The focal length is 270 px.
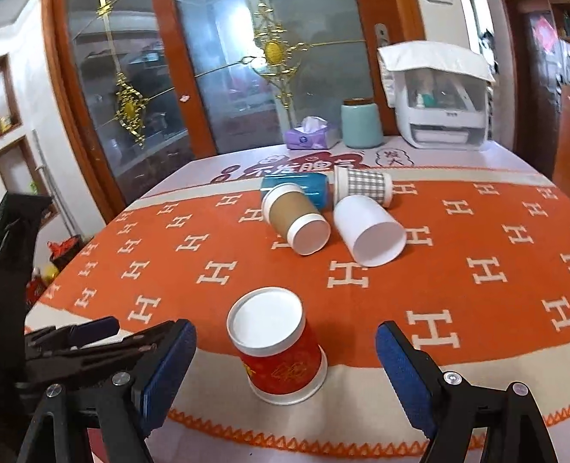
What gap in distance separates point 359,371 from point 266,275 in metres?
0.178

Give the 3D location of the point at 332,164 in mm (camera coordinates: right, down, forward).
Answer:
(119, -171, 647)

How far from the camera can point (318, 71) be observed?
79.5cm

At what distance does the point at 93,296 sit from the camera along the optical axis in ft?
1.246

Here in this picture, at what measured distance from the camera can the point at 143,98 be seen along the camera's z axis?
989 mm

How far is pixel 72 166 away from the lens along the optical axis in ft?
3.876

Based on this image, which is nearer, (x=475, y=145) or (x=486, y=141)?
(x=475, y=145)

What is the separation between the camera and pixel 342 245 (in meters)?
0.359

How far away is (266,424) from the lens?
176mm

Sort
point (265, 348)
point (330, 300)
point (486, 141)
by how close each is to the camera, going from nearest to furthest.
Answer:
1. point (265, 348)
2. point (330, 300)
3. point (486, 141)

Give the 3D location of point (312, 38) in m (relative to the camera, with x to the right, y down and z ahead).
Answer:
(0.091, -0.667, 0.726)

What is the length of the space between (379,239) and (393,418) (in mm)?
196

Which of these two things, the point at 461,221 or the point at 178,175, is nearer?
the point at 461,221

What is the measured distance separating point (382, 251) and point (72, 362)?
316mm

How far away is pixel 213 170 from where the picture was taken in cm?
83.4

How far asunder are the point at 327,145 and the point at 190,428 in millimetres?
760

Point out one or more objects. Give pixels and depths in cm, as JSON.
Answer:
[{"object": "teal canister", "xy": [360, 124], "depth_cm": 68.4}, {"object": "blue cup", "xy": [296, 185], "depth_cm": 39.5}, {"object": "white appliance", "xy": [439, 98], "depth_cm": 57.4}, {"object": "white cup", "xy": [367, 231], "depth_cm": 28.5}, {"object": "tissue box", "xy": [309, 135], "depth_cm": 76.7}, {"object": "checked cup", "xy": [362, 185], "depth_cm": 39.0}]

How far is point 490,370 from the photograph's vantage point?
15.9 cm
